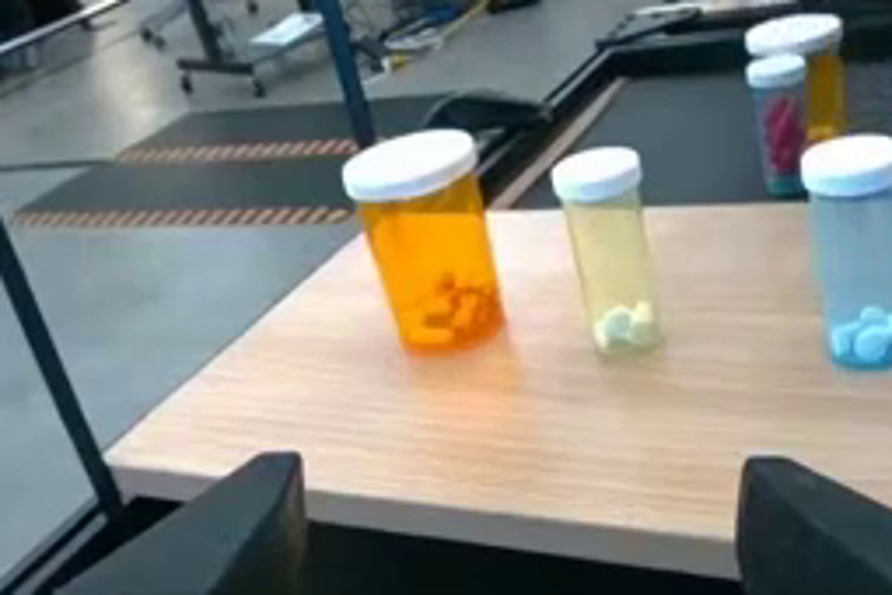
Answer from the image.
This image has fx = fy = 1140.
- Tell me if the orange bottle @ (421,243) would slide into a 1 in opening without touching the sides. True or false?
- false
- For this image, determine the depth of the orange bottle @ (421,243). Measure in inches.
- roughly 14.8 in
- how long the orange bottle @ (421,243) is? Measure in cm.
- roughly 7.5 cm
